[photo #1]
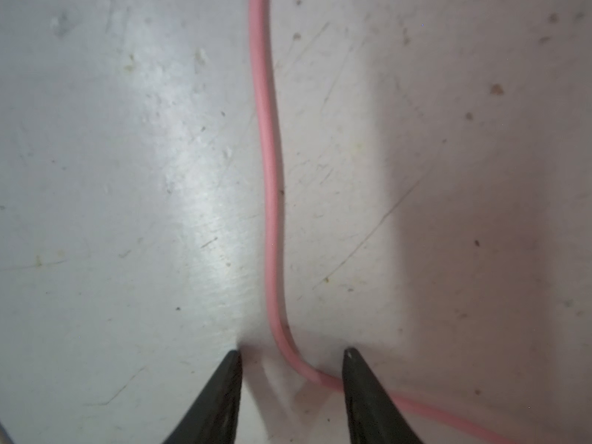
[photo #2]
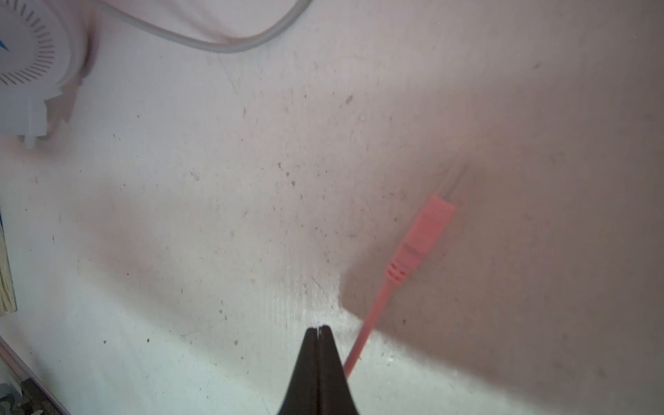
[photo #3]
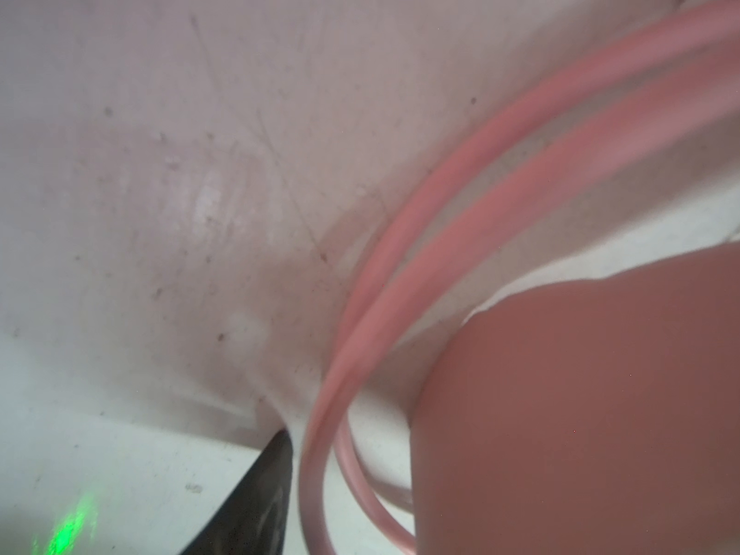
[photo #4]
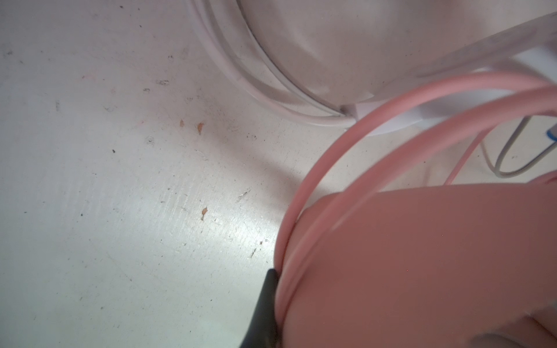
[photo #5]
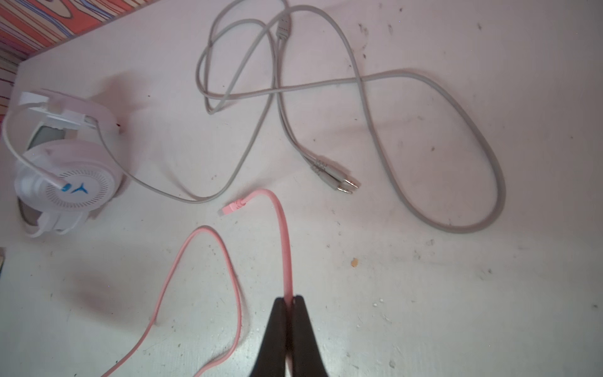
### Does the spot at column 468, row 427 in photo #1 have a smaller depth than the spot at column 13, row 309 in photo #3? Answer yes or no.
no

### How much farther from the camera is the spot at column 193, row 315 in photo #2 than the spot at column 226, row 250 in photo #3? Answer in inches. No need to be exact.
4 inches

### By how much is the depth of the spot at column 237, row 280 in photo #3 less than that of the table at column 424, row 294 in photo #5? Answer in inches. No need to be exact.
4 inches

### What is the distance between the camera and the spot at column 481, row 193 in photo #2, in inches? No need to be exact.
3 inches

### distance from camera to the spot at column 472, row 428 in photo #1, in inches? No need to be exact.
4 inches

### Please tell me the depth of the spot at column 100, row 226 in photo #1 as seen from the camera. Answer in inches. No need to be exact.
3 inches

